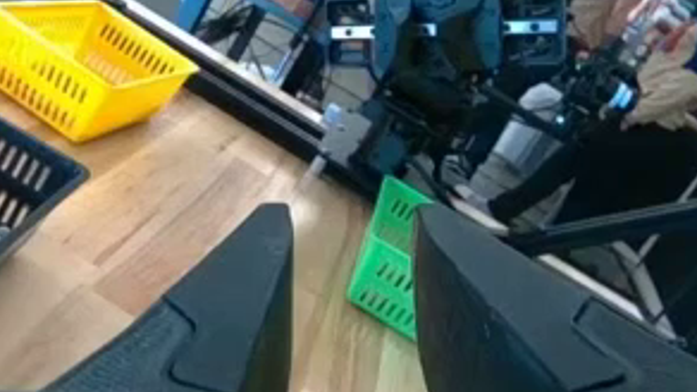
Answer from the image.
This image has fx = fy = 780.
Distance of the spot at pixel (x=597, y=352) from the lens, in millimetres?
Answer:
68 millimetres
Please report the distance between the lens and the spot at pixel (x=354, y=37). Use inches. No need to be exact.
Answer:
24 inches
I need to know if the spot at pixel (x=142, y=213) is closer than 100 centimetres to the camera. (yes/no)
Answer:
yes
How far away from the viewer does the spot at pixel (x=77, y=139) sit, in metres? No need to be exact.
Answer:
0.53 metres
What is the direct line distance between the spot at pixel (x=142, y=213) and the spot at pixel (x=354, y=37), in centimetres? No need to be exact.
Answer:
23 centimetres
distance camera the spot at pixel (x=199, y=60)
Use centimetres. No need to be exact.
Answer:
81 centimetres
